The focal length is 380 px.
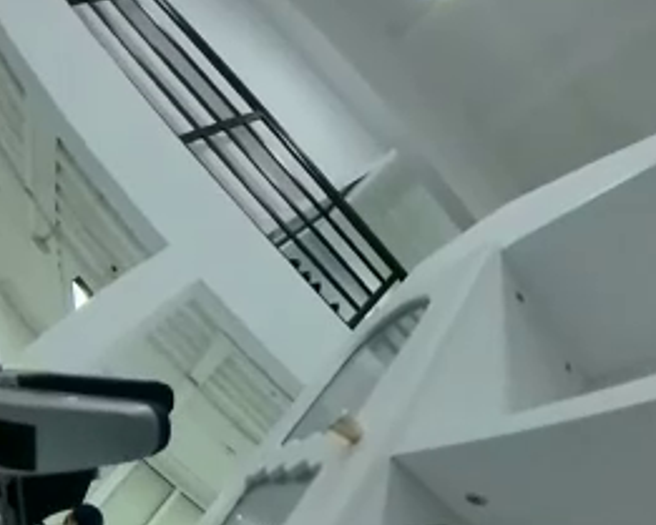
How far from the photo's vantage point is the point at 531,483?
0.548 ft

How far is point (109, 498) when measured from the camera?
5.106 metres

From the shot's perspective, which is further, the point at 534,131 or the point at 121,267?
the point at 534,131

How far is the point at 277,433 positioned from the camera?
1.572ft

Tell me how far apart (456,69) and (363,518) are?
192.19 inches

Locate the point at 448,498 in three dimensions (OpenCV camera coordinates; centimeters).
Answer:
(7.8, 16.2, 21.8)

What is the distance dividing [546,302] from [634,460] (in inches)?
13.48

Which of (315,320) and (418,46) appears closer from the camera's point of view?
(315,320)

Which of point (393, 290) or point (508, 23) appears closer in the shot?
point (393, 290)

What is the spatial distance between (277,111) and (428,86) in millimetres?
2015

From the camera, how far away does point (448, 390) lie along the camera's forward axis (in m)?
0.286

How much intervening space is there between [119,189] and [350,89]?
2.647 metres

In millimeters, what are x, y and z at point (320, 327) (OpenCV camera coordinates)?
(-45, 338, 1991)

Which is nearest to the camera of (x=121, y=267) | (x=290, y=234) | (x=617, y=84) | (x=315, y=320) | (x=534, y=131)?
(x=315, y=320)

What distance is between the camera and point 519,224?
155.1 centimetres

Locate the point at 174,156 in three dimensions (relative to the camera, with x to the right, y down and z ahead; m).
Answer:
(-0.812, -0.564, 2.049)

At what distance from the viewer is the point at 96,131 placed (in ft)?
6.209

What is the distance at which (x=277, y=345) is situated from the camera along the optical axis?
5.989 ft

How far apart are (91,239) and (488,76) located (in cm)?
423.5

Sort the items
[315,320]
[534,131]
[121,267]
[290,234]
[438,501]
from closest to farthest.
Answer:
[438,501] < [315,320] < [290,234] < [121,267] < [534,131]

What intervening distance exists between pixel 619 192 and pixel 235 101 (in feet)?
9.635

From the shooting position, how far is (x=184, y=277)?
1.766 m

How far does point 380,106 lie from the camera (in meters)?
3.689
